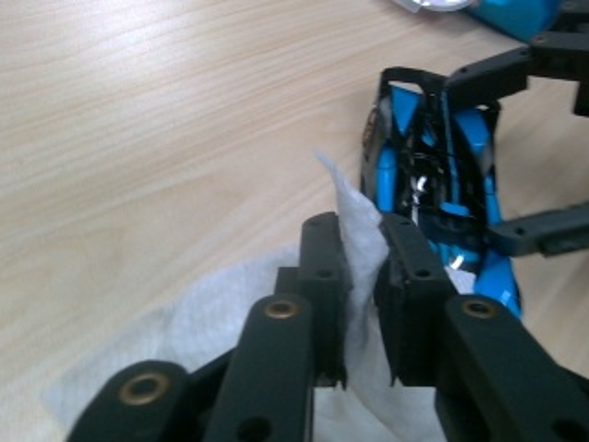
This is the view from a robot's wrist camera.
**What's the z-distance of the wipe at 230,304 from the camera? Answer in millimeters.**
Roughly 152 millimeters from the viewpoint.

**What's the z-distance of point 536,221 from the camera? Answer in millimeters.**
Roughly 149 millimeters from the viewpoint.

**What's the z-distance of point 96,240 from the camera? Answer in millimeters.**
Roughly 169 millimeters from the viewpoint.

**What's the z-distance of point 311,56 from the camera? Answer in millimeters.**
Roughly 251 millimeters from the viewpoint.

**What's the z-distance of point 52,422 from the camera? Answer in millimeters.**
Roughly 135 millimeters from the viewpoint.

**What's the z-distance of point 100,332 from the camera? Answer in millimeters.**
Roughly 151 millimeters from the viewpoint.

